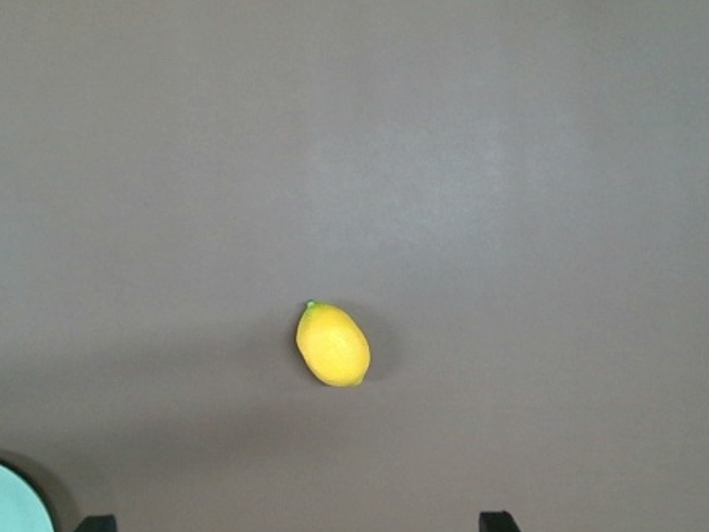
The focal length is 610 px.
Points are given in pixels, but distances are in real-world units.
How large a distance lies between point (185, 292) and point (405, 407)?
25.3 centimetres

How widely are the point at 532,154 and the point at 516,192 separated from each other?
0.133 ft

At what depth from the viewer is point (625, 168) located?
24.50 inches

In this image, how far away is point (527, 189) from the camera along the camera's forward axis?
620 millimetres

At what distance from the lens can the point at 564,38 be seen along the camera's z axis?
0.615m

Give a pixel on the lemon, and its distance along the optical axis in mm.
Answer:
(333, 345), 573 mm

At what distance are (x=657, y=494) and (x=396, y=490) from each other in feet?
0.906

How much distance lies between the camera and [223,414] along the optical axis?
0.619 meters

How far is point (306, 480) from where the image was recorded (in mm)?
624

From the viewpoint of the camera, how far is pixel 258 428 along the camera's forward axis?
62.1cm

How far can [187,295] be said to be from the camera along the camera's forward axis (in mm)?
613

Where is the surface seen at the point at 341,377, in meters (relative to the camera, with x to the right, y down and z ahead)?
(-0.013, 0.107, 0.578)

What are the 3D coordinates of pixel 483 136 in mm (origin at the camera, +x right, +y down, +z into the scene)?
(127, -127, 617)

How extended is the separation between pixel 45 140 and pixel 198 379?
11.09 inches

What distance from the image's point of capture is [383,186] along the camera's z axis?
616 mm
